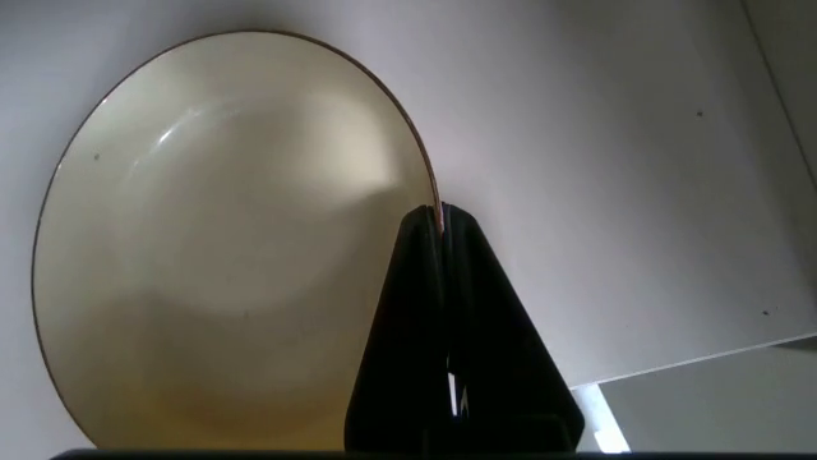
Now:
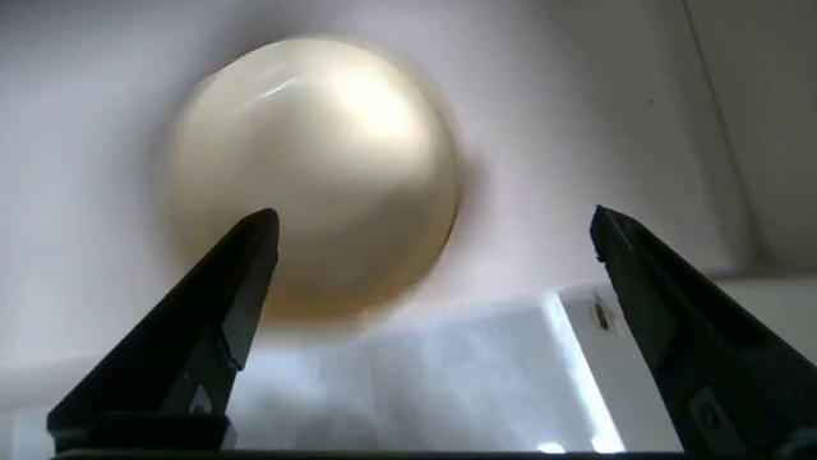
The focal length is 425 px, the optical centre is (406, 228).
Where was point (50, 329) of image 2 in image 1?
out of view
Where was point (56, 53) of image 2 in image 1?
out of view
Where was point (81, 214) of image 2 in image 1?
out of view
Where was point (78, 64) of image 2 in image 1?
out of view
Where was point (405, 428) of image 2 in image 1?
out of view
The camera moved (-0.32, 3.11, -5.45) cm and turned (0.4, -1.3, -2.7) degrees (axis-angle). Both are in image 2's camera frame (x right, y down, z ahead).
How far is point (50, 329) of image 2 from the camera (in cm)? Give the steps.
In image 1: out of view, so can't triangulate
Depth ≈ 19.5 cm
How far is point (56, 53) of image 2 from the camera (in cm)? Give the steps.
In image 1: out of view, so can't triangulate
Depth ≈ 21.9 cm
